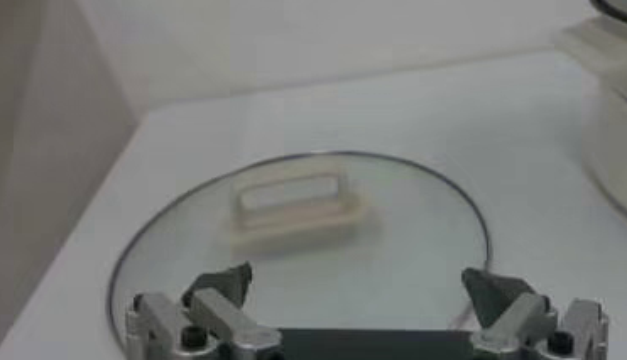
> What's the depth of pixel (276,266) in this frame?
about 42 centimetres
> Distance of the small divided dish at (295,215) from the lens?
I don't see a small divided dish.
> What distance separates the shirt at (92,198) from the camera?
I can't see the shirt here.
